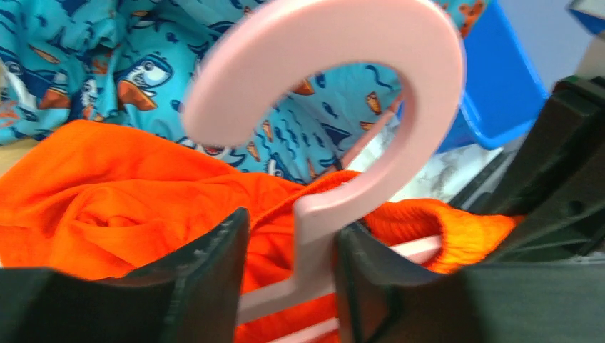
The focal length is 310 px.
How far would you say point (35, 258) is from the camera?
9.93 inches

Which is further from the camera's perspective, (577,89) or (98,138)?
(98,138)

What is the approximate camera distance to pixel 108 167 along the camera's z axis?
261mm

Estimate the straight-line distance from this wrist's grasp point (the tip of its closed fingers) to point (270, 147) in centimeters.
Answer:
19.4

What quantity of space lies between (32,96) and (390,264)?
1.007 feet

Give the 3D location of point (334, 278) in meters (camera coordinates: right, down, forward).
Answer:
(0.012, 0.043, 0.130)

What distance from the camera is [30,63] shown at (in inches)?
10.15

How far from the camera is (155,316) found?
0.054 m

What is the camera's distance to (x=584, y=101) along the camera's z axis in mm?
154

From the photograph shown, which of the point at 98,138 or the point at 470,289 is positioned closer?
the point at 470,289

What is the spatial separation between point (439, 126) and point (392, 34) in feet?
0.121

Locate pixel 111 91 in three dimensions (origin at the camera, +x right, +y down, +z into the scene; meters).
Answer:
(-0.174, -0.075, 0.274)

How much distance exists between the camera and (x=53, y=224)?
0.244m

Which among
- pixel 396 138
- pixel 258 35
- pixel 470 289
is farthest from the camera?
pixel 396 138

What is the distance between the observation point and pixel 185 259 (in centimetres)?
8.4

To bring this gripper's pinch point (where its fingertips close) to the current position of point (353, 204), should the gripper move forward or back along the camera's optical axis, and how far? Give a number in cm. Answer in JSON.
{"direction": "back", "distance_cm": 4.3}

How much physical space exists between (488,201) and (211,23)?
0.238 meters

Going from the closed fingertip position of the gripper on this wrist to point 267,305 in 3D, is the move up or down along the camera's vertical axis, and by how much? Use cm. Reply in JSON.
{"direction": "down", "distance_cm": 3.7}

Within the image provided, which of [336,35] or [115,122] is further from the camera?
[115,122]

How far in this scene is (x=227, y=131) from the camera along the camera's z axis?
7.4cm

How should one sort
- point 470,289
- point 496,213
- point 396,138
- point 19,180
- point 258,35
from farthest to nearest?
point 19,180 > point 496,213 > point 396,138 > point 258,35 > point 470,289

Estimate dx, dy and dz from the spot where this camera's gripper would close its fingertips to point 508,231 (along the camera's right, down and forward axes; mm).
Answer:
(126, 14, 29)

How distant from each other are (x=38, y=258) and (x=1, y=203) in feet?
0.209

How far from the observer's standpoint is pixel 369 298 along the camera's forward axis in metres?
0.067

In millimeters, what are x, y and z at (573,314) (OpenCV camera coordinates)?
(27, 14, 31)

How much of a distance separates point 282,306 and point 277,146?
0.216 metres

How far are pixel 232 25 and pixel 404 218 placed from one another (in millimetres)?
187
